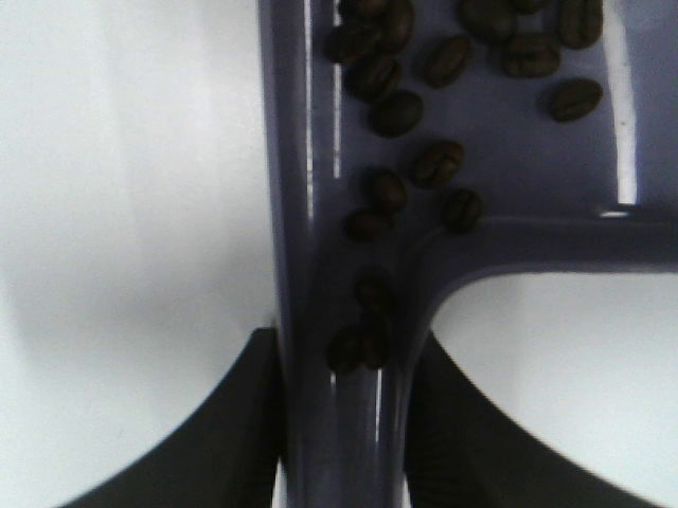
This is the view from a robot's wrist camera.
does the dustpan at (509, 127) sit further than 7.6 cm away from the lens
yes
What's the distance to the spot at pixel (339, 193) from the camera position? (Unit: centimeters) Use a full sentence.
The spot at pixel (339, 193) lies at roughly 10.9 cm from the camera.
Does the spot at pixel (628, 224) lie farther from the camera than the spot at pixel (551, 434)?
no
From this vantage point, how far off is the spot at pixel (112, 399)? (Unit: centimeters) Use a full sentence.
The spot at pixel (112, 399) is at a depth of 12.7 cm.
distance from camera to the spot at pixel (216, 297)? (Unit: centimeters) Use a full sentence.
The camera is separated from the spot at pixel (216, 297) by 11.8 cm.
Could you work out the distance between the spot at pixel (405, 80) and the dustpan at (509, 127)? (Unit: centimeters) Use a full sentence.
As the crow flies, the spot at pixel (405, 80) to the dustpan at (509, 127) is 2.3 cm.
